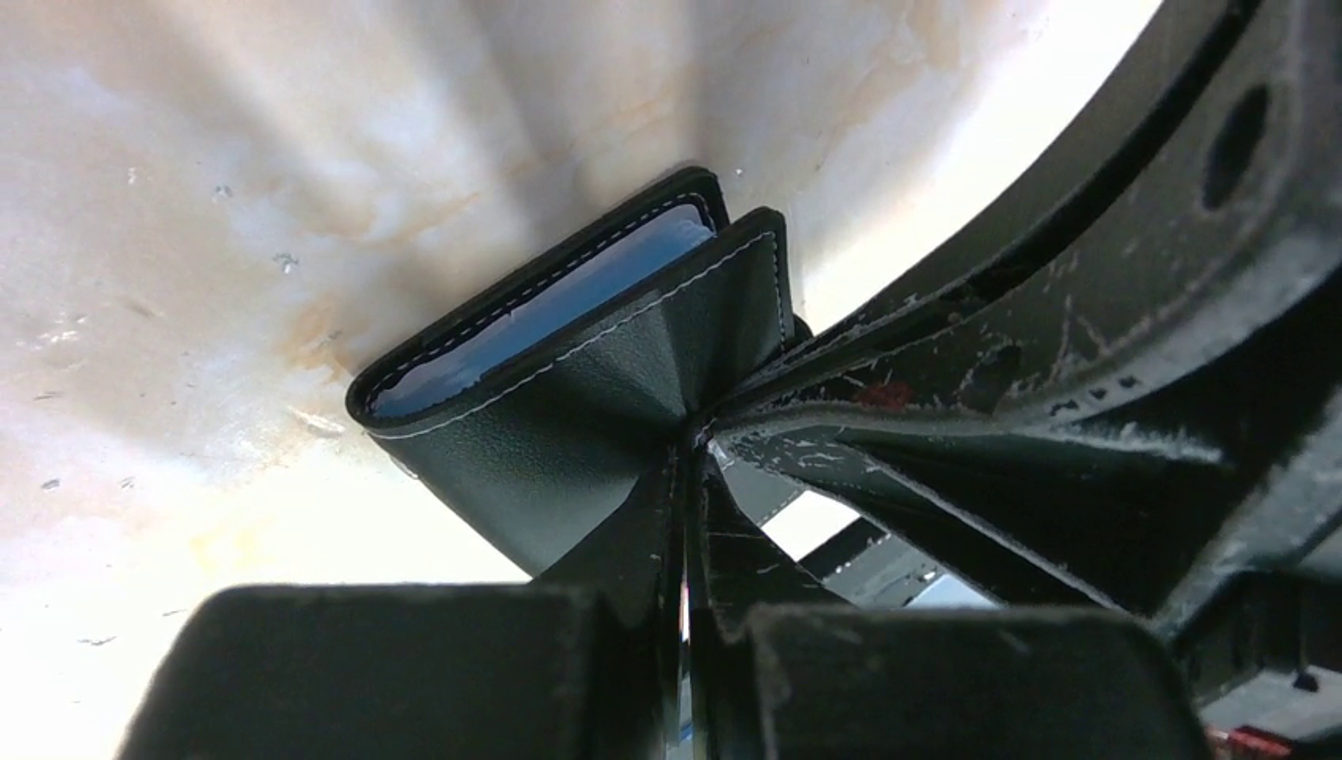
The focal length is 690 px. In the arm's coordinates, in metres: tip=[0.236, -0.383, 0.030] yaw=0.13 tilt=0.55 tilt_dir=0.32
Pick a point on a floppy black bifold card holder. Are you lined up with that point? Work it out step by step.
Floppy black bifold card holder: pixel (529, 426)
Spot straight below the gripper: (641, 414)
Gap right in the picture ≈ -0.030 m
Gap up in the picture ≈ 0.028 m
Picture right, in the arm's axes = (cos(yaw), sin(yaw)) = (cos(0.13), sin(0.13)) = (0.992, 0.130)
Picture up, in the arm's axes = (-sin(yaw), cos(yaw)) = (-0.130, 0.992)
Move = gap right × picture right + gap up × picture up = -0.030 × (0.992, 0.130) + 0.028 × (-0.130, 0.992) = (-0.033, 0.024) m
Target = tip + move = (0.236, -0.383) + (-0.033, 0.024) = (0.203, -0.359) m
Distance to move = √((-0.033)² + 0.024²) = 0.041 m
Lined up (within 0.02 m)? 0.041 ≥ 0.02, so no
